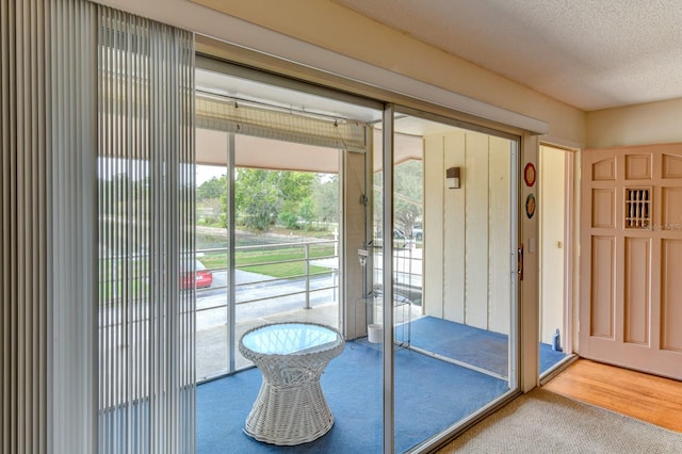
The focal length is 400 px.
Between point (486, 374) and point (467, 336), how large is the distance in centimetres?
47

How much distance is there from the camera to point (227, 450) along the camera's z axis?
2.31m

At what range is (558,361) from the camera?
375cm

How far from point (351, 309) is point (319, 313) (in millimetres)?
267

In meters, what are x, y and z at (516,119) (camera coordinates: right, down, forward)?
(1.22, -0.74, 2.78)

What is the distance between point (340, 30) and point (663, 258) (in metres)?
3.39

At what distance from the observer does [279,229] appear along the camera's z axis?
10.5ft

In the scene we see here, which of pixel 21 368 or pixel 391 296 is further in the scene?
pixel 391 296

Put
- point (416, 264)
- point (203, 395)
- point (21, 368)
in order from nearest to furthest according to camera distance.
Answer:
point (21, 368)
point (203, 395)
point (416, 264)

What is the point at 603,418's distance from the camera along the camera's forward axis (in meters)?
2.76

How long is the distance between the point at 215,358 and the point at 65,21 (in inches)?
95.1

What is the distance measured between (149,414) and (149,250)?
20.2 inches

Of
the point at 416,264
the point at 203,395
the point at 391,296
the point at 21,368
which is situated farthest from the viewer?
the point at 416,264

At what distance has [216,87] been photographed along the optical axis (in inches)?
86.4

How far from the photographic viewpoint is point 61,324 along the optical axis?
1.12 metres

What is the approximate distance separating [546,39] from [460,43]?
45 centimetres

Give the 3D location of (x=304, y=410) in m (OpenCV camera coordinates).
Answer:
(-0.23, 1.13, 2.46)

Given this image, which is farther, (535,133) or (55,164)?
(535,133)

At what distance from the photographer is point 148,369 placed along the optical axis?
1.27 m

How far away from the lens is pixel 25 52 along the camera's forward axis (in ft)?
3.48

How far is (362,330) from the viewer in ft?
9.71

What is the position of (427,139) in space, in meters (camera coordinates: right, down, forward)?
(0.65, -0.65, 2.98)

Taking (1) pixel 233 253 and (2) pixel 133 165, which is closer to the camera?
(2) pixel 133 165
